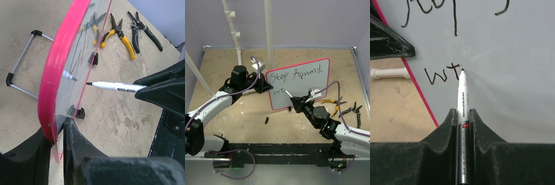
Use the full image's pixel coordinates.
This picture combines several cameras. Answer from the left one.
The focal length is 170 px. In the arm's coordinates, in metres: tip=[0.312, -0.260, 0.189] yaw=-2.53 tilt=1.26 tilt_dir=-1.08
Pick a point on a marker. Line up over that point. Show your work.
Marker: pixel (111, 85)
Going straight down, the gripper lands at: (29, 142)
Error right in the picture: about 0.068 m
Error up in the picture: about 0.052 m
Picture right, in the arm's axes = (cos(yaw), sin(yaw)) = (cos(-2.53), sin(-2.53)) = (-0.819, -0.574)
Picture up, in the arm's axes = (-sin(yaw), cos(yaw)) = (0.574, -0.819)
Move = error right * picture right + error up * picture up = 0.068 * (-0.819, -0.574) + 0.052 * (0.574, -0.819) = (-0.026, -0.082) m
Target = tip + move = (0.312, -0.260) + (-0.026, -0.082) = (0.286, -0.342) m
Distance to move = sqrt((-0.026)^2 + (-0.082)^2) = 0.086 m
Lined up before the move (within 0.02 m)? 0.086 >= 0.02, so no
